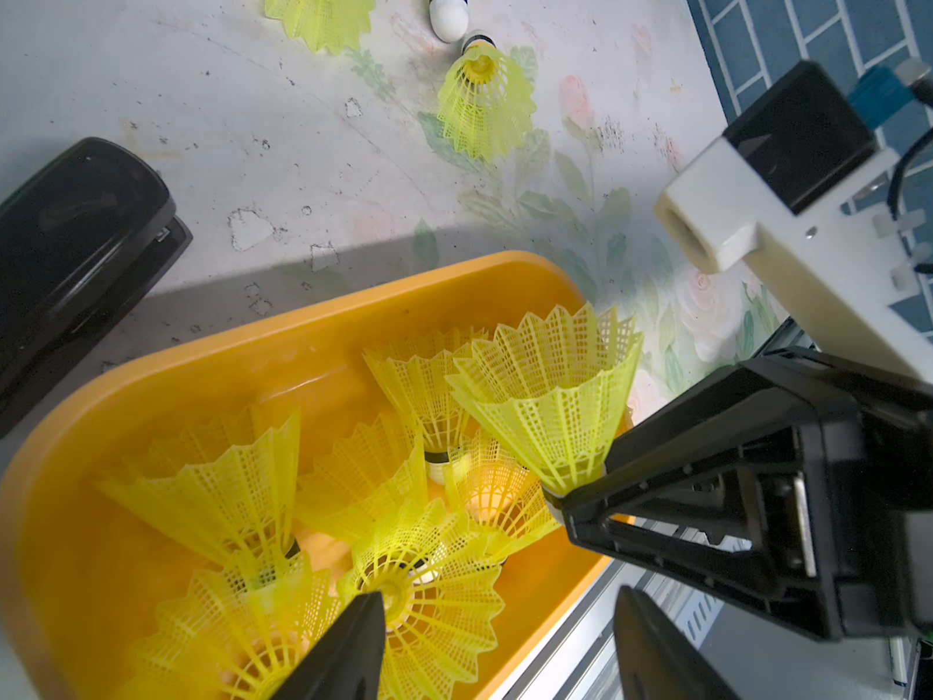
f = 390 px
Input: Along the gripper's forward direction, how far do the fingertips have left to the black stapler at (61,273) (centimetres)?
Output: 6.9 centimeters in the pointing direction.
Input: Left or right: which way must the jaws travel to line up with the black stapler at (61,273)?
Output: That's left.
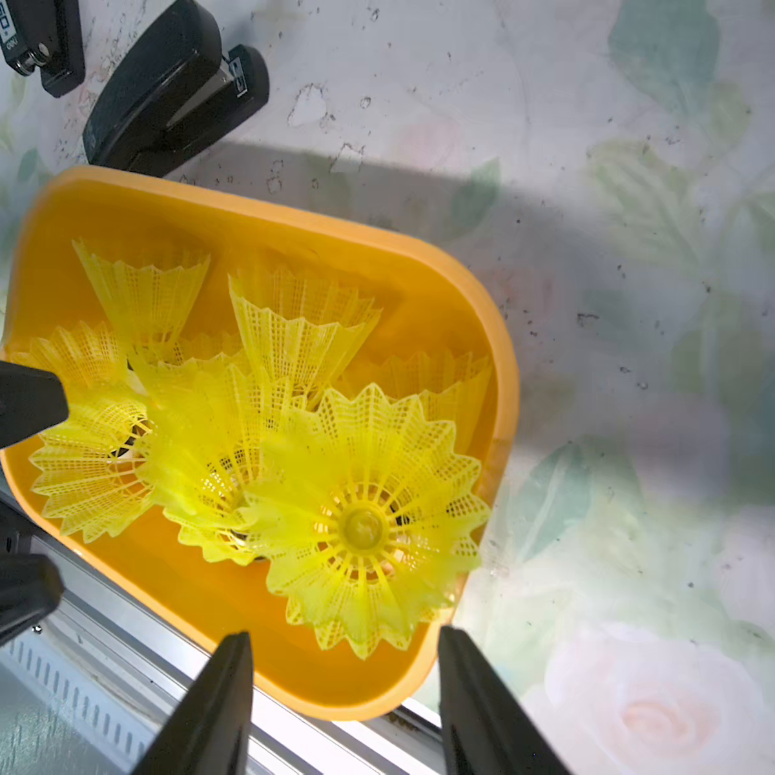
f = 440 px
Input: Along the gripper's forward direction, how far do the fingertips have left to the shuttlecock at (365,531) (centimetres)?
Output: 4.2 centimeters in the pointing direction.
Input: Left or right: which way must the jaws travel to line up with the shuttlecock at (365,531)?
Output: That's right.
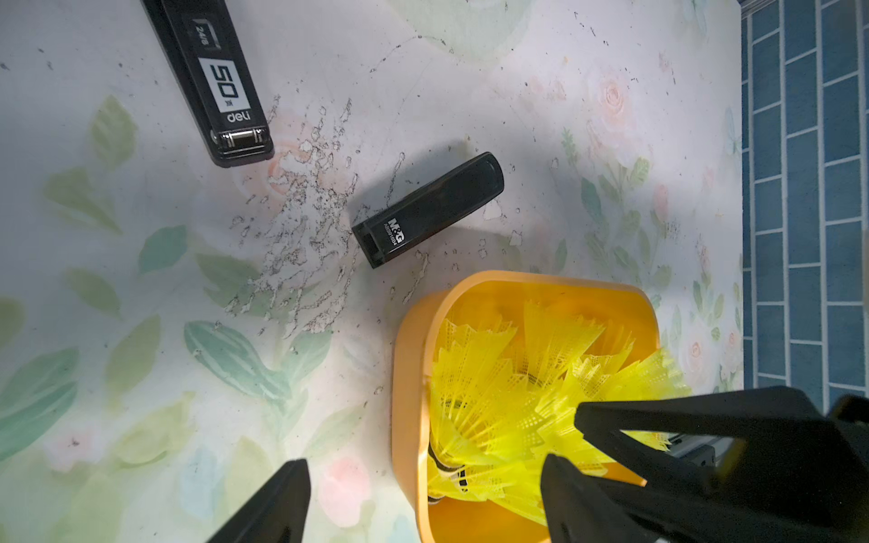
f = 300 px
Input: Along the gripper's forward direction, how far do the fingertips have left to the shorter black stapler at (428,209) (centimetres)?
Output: 12.5 centimeters in the pointing direction.
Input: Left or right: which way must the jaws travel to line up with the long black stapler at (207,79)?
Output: That's left.
